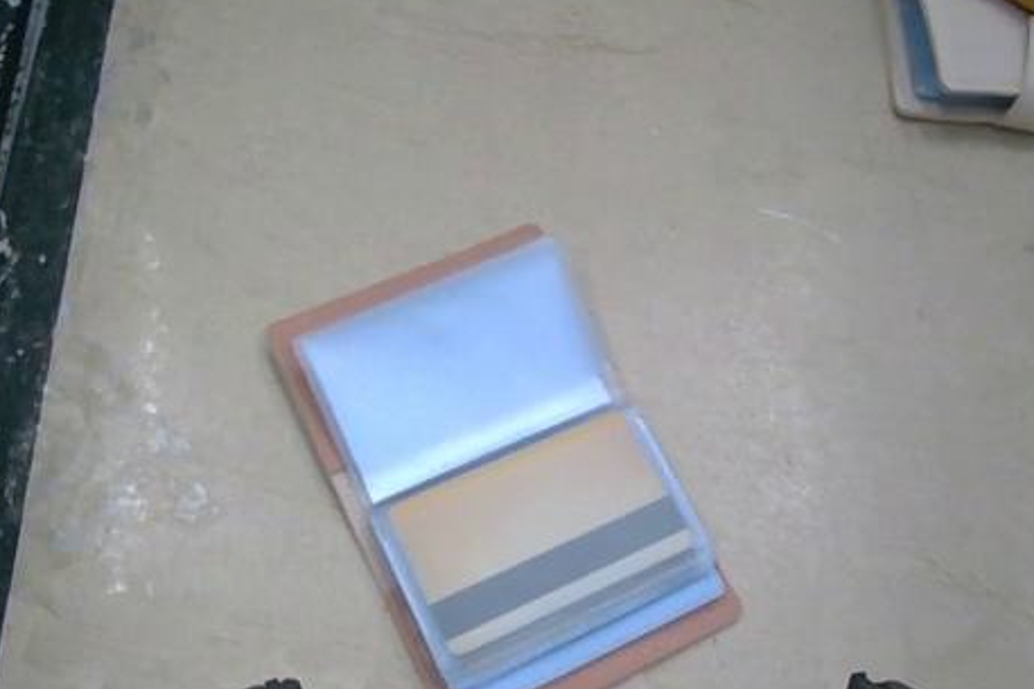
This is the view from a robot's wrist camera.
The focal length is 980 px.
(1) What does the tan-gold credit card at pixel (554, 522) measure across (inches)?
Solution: Approximately 2.1 inches.
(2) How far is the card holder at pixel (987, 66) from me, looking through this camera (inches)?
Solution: The depth is 15.5 inches.
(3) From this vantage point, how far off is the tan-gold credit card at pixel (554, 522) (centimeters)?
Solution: It's 31.6 centimeters away.
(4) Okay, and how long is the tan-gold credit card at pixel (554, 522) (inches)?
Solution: 3.4 inches, roughly.
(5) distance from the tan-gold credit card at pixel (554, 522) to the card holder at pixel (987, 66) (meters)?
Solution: It's about 0.262 meters.
